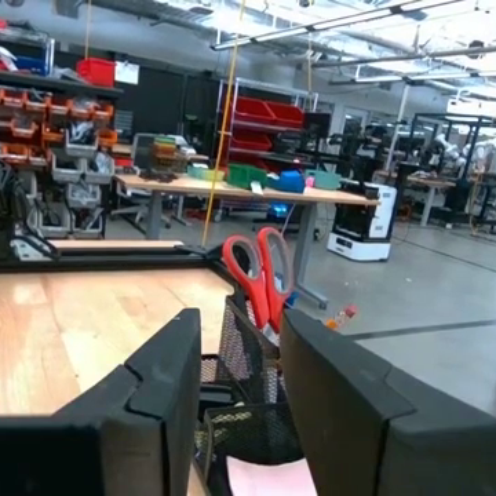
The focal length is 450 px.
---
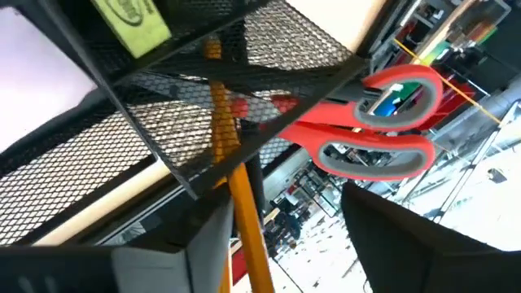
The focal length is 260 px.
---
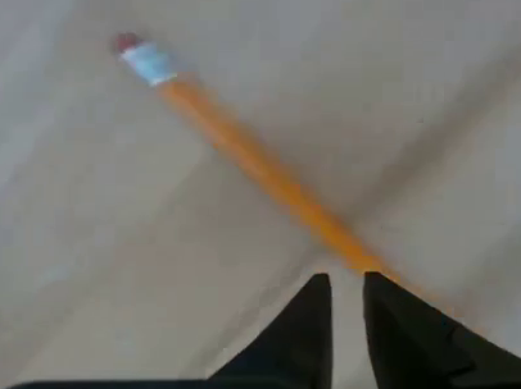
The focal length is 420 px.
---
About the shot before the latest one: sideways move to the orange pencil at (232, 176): 2.2 centimeters to the left
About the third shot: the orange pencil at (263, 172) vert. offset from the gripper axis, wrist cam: 2.0 centimeters up
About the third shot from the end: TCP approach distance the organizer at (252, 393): 22.4 centimeters
